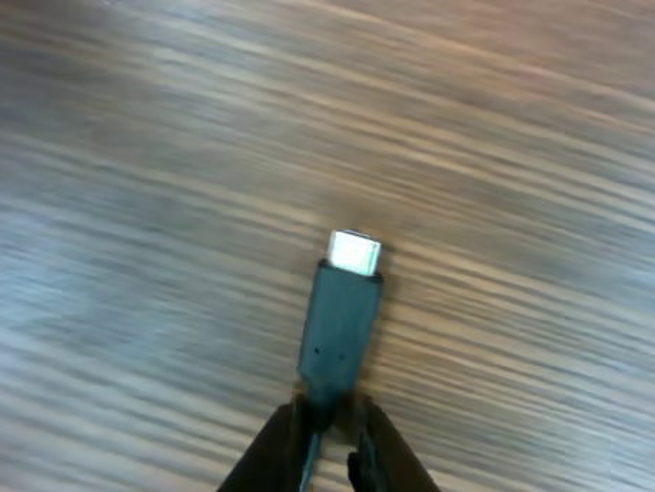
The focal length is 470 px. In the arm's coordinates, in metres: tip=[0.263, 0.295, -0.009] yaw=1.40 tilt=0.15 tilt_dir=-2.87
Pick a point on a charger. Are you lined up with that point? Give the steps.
Charger: at (339, 328)
Going straight down, the gripper lands at: (330, 426)
Offset right in the image ≈ 0.001 m
Offset up in the image ≈ 0.023 m
Image right, in the arm's axes = (cos(yaw), sin(yaw)) = (cos(1.40), sin(1.40)) = (0.170, 0.985)
Image up, in the arm's axes = (-sin(yaw), cos(yaw)) = (-0.985, 0.170)
Move = offset right × image right + offset up × image up = 0.001 × (0.170, 0.985) + 0.023 × (-0.985, 0.170) = (-0.022, 0.005) m
Target = tip + move = (0.263, 0.295) + (-0.022, 0.005) = (0.241, 0.300) m
Length of the move = √((-0.022)² + 0.005²) = 0.023 m
Lined up (within 0.02 m)? 0.023 ≥ 0.02, so no
